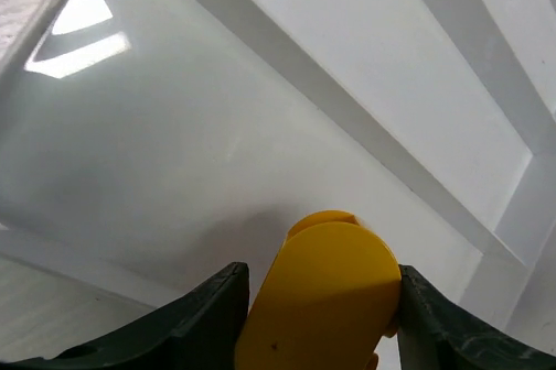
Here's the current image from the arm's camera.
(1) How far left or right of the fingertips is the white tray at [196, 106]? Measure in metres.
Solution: About 0.049 metres to the left.
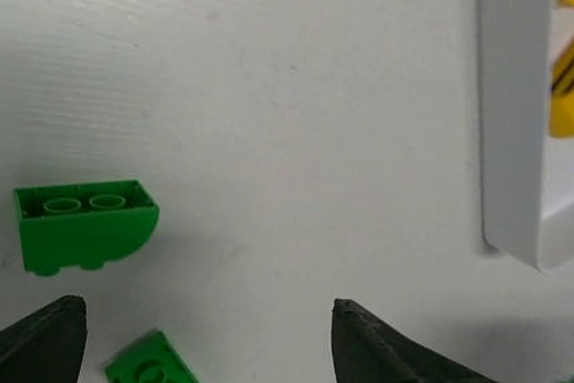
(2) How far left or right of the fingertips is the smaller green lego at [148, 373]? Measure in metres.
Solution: About 0.031 metres to the left.
